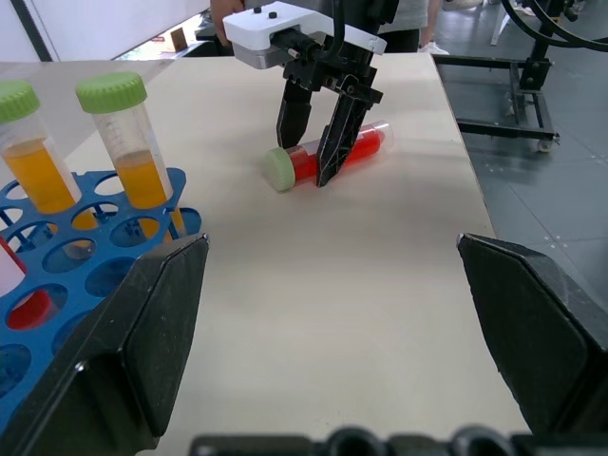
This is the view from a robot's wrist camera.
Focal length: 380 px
> By how much does the camera's distance to point x=21, y=83 exceed its distance to point x=425, y=410, in millimeters?
~40mm
> Depth check: is point x=139, y=427 in front of point x=378, y=412 from the camera's point of view? (yes/no)
yes
> Estimate depth: point x=177, y=172. In millimeters, please.
~260mm
> camera distance: point x=162, y=236 less than point x=487, y=280? (yes/no)
no
> How distant is point x=139, y=427 from point x=425, y=410, in millimeters?
~141mm
> Distance of point x=177, y=172 relative to point x=162, y=236, in millimeters?
~64mm
